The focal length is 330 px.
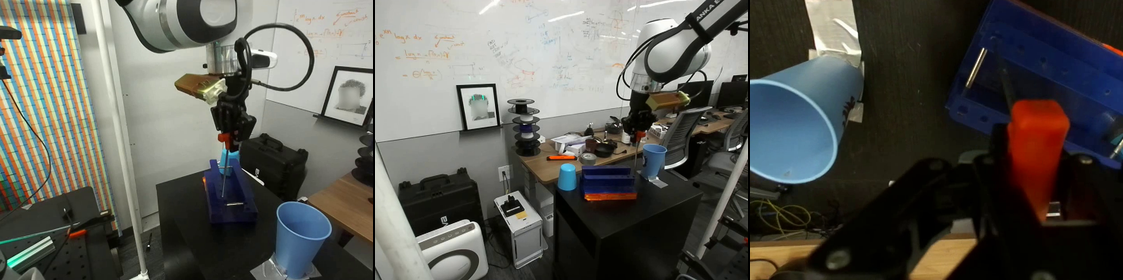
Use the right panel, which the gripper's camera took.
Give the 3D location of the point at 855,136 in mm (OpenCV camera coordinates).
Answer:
(-109, -5, 456)

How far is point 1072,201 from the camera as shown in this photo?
10.3cm

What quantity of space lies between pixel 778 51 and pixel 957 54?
22.0 cm

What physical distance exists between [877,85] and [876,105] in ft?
0.092

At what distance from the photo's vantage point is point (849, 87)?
34.0 centimetres

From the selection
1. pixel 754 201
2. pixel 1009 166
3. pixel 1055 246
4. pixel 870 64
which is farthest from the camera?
pixel 754 201

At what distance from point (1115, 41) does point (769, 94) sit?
1.186ft

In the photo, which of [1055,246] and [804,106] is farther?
[804,106]

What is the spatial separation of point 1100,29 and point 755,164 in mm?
363

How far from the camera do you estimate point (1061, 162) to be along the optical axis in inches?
4.93

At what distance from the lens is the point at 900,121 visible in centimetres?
43.7

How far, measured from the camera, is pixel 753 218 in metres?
1.806

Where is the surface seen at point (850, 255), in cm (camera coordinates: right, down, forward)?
(-2.1, 2.8, 8.3)

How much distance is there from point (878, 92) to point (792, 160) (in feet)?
0.493

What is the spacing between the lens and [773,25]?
40.2 cm

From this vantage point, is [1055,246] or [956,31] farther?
[956,31]

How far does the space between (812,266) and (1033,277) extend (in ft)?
0.162

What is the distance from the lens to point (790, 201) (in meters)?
1.849

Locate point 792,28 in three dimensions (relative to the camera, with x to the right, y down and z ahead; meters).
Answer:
(-0.168, -0.132, 0.400)

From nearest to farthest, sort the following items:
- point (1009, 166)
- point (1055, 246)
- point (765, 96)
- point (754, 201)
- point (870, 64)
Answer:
point (1055, 246), point (1009, 166), point (765, 96), point (870, 64), point (754, 201)

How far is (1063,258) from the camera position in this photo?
80 millimetres

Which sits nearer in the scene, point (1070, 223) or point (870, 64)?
point (1070, 223)

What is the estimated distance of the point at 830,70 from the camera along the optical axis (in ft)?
1.078
